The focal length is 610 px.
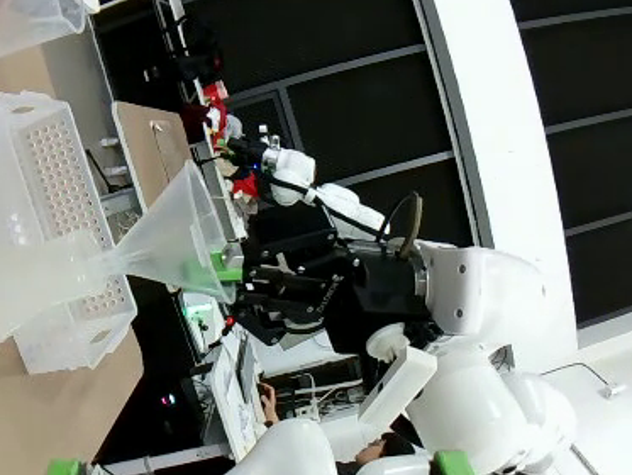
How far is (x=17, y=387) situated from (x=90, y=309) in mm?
231

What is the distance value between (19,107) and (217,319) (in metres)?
1.412

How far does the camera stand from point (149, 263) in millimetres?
400

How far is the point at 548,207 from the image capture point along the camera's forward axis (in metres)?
4.709

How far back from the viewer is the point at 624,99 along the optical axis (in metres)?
4.724

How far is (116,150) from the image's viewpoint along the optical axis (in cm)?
380.1

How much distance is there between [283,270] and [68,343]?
0.256m

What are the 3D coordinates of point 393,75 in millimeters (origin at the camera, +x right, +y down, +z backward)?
(607, -1245, -4596)

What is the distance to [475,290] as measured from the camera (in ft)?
1.448

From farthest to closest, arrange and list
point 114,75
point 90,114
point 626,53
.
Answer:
1. point 626,53
2. point 114,75
3. point 90,114

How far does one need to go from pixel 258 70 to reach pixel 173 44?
81.7 centimetres

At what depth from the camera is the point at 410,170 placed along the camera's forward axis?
15.511ft

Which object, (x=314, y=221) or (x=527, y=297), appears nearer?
(x=314, y=221)

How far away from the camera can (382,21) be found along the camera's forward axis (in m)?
4.522

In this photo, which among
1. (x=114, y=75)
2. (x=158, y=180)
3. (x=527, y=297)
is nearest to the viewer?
(x=527, y=297)

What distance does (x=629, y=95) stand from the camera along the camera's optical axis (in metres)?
4.721

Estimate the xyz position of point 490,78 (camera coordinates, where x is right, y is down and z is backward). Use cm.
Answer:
(135.0, -123.2, -452.1)

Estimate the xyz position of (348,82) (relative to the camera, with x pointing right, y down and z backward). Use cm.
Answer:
(25.4, -117.9, -457.1)

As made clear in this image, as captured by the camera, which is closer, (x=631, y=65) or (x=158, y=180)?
(x=158, y=180)

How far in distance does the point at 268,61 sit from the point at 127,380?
3941 millimetres

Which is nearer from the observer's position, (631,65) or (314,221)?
(314,221)

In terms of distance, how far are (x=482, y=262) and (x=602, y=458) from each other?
12.471 feet

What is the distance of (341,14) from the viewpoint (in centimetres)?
448.2
